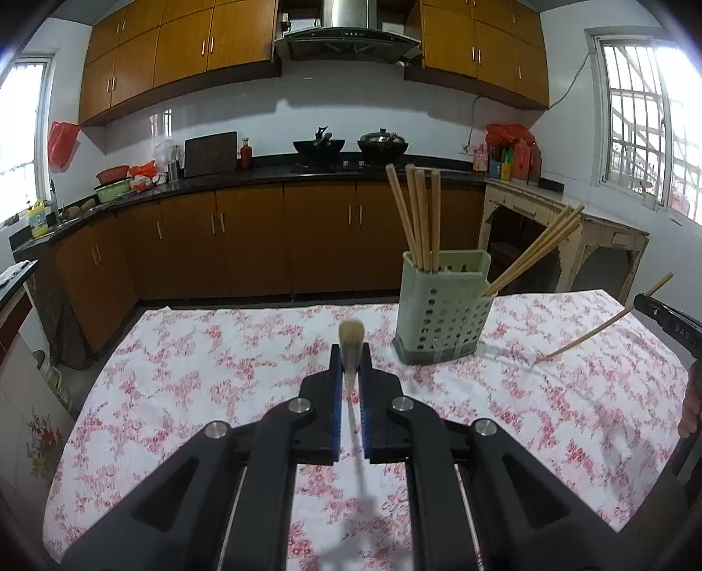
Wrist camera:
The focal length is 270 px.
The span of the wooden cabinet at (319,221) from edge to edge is 14.3 inches.
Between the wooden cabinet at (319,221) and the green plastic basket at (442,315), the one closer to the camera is the green plastic basket.
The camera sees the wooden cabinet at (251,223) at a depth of 53.9 inches.
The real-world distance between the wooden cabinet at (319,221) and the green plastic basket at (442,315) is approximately 47.1 inches.
